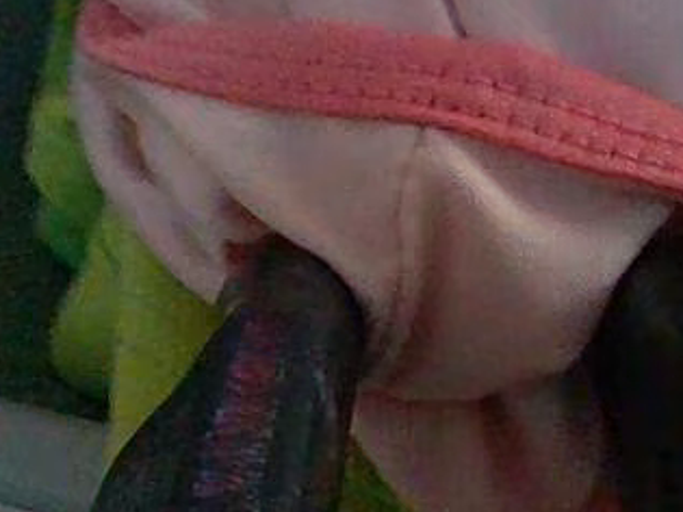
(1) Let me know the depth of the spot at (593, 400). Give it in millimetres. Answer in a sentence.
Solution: The spot at (593, 400) appears at a camera distance of 90 millimetres.
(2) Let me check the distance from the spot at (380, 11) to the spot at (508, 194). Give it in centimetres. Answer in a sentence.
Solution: Taking depth into account, the spot at (380, 11) and the spot at (508, 194) are 2.4 centimetres apart.
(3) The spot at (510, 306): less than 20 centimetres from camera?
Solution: Yes.
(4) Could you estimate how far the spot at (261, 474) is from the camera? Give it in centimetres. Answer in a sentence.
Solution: Relative to the camera, the spot at (261, 474) sits at a depth of 6.3 centimetres.
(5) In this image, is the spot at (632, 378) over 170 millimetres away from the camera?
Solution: No.
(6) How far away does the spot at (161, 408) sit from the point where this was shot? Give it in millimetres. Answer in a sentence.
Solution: The spot at (161, 408) has a depth from the camera of 70 millimetres.
